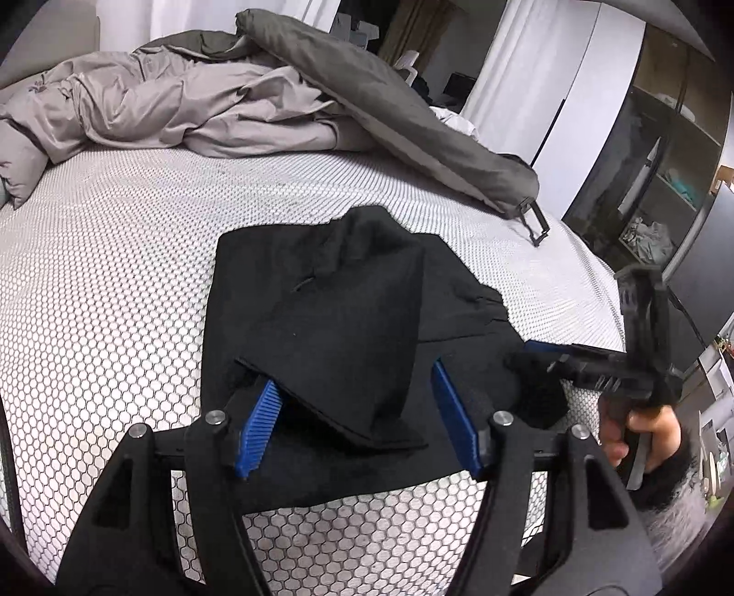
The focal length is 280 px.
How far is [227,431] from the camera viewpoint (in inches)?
2.77

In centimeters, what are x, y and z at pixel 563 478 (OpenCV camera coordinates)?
(5.6, 5.1, 5.1)

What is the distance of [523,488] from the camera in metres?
0.048

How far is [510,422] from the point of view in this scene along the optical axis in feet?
0.233

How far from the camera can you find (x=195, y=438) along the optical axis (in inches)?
2.49

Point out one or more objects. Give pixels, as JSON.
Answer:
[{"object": "honeycomb mattress", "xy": [114, 275]}]

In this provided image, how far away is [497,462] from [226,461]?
0.072 metres

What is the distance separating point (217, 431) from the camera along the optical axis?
0.068 m

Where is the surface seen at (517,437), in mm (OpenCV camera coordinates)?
(45, 40, 65)

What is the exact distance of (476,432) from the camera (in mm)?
71

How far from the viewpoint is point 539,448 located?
0.208 ft

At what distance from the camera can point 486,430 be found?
0.233 ft
